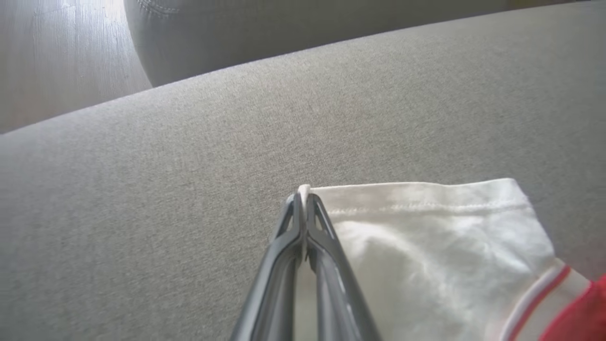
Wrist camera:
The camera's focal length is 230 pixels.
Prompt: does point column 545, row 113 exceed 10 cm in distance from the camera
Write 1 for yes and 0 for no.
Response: 1

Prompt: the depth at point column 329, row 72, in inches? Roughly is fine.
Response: 7

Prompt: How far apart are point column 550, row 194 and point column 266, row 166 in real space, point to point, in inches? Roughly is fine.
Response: 7

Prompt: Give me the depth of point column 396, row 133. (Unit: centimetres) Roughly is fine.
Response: 15

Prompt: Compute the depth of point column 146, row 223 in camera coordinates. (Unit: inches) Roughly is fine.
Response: 5

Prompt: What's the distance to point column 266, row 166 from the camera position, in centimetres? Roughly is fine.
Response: 14

